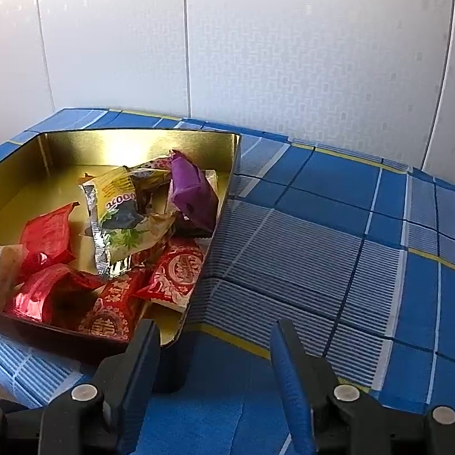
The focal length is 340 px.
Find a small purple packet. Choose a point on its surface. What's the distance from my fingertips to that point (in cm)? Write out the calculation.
Where the fingertips would meet: at (217, 328), depth ≈ 12.9 cm
Small purple packet: at (192, 194), depth ≈ 26.2 cm
Forward = object depth − fingertip depth = 26.2 − 12.9 = 13.3 cm
Right of the fingertips ≈ -1.8 cm
Down from the fingertips ≈ -6.8 cm
Distance = √(forward² + right² + down²) = √(13.3² + (-1.8)² + (-6.8)²) = 15.0 cm
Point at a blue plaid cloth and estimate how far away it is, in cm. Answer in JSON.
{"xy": [432, 294], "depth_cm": 24.0}
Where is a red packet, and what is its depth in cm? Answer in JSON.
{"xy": [45, 236], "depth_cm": 27.6}
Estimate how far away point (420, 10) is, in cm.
30.6
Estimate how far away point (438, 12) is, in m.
0.29
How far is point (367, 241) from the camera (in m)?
0.30
